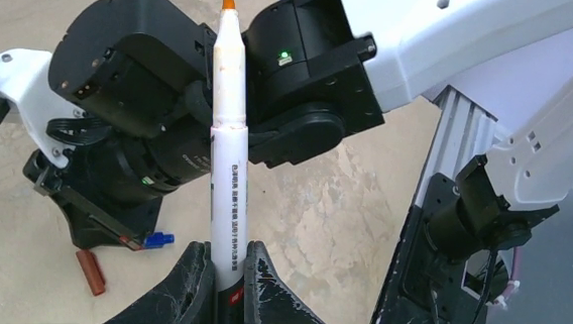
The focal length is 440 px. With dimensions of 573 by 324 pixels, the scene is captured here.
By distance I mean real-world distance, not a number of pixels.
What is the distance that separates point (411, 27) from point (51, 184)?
228 mm

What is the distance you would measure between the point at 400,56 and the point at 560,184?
0.260 meters

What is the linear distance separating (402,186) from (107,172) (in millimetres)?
409

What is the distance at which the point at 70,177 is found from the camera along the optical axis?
272 mm

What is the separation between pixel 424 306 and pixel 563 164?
21.0 cm

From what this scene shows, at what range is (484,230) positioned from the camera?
453 millimetres

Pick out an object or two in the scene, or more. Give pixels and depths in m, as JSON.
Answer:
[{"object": "white pen", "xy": [228, 166], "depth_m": 0.110}]

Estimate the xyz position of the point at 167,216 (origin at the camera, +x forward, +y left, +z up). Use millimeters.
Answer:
(427, 120, -55)

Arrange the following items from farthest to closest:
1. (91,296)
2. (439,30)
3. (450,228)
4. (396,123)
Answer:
1. (396,123)
2. (450,228)
3. (91,296)
4. (439,30)

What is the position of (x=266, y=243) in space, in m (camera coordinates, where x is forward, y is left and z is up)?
(0.456, 0.022, -0.086)

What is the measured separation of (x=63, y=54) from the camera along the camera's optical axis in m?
0.209

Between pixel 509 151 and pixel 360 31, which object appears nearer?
pixel 360 31

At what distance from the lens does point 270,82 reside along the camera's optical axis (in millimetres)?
224

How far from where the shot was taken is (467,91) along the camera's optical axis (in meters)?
0.748

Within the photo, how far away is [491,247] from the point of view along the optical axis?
18.07 inches

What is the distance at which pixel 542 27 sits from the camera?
21.4 cm

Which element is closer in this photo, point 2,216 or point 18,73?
point 18,73

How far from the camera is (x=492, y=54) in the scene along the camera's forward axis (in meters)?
0.222
